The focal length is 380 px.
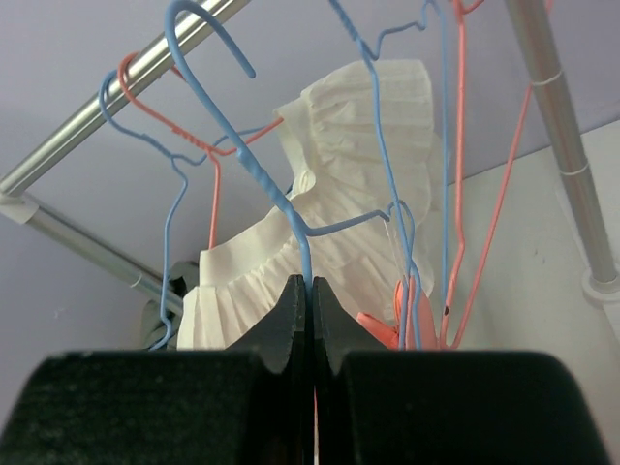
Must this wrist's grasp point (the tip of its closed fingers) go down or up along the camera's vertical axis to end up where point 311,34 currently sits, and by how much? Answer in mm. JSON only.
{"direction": "up", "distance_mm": 309}

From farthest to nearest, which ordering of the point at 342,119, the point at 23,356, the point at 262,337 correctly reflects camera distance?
the point at 23,356, the point at 342,119, the point at 262,337

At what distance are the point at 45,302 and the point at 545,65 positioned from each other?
3.175ft

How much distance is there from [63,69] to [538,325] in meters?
0.81

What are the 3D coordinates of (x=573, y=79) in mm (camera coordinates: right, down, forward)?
(396, -238, 570)

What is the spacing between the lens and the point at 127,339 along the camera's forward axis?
3.117ft

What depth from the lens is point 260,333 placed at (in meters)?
0.09

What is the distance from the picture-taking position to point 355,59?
56.1cm

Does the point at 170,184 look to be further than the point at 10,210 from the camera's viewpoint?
Yes

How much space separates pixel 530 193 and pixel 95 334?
966 millimetres

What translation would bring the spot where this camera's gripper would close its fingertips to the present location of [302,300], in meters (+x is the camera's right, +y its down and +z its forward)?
(-0.002, 0.000, -0.033)

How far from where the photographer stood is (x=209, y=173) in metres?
0.76

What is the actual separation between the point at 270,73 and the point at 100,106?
1.164 feet

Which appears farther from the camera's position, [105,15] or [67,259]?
[67,259]

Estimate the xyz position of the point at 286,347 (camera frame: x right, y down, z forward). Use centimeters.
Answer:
(-0.6, 2.4, 8.1)

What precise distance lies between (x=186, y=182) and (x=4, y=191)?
39.8cm

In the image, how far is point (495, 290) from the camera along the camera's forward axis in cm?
57.7

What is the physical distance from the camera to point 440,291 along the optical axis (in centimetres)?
62.6

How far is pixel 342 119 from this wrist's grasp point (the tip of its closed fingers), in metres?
0.25

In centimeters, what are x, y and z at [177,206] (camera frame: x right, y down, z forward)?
(-30.2, -6.6, 83.9)

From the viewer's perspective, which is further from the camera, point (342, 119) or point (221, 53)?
point (221, 53)

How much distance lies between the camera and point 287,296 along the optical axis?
0.12m

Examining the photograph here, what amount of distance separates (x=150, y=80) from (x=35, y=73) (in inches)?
19.42

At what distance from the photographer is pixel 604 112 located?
0.61 meters

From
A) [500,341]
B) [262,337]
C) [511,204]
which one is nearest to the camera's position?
[262,337]

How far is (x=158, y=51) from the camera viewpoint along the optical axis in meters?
0.26

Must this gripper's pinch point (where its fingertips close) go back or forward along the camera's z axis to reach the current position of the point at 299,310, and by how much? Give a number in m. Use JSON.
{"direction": "back", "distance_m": 0.043}
